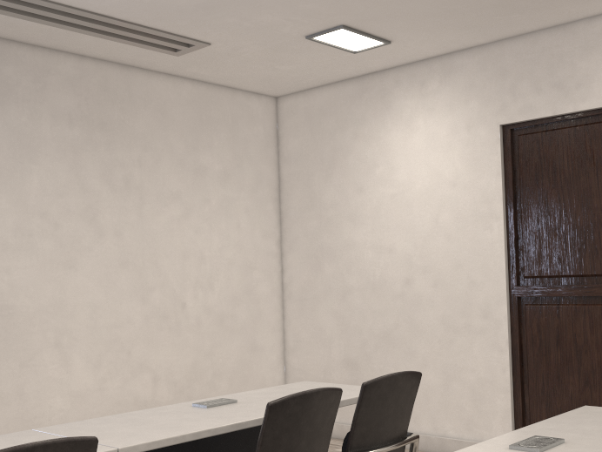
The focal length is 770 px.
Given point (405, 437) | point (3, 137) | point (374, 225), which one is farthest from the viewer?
point (374, 225)

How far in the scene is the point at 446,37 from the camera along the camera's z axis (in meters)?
5.31

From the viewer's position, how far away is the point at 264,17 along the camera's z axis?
189 inches

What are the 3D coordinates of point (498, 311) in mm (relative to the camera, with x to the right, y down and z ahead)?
(1375, 595, 5337)

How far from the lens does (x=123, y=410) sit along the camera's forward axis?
5.52 meters

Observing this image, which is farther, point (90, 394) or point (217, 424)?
point (90, 394)

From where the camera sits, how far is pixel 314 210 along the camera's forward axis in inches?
258

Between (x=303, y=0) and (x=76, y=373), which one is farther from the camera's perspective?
(x=76, y=373)

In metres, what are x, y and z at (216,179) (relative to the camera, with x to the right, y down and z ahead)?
(-0.69, -0.37, 6.31)

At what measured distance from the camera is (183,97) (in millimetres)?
6126

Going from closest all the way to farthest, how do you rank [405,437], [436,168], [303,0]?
[405,437]
[303,0]
[436,168]

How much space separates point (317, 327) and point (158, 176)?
183 cm

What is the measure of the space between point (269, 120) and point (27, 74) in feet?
7.34

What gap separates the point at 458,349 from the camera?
18.2 feet

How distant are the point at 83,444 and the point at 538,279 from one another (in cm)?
390

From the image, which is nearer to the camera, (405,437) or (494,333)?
(405,437)

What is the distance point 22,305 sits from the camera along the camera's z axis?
503 centimetres

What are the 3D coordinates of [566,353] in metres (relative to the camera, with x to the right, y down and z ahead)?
(1.76, 0.84, 5.03)

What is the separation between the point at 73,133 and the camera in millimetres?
5396

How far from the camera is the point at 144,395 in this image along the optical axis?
5654 millimetres

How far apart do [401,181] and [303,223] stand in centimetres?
108

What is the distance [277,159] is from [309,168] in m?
0.38

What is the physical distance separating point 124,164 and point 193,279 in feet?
3.45
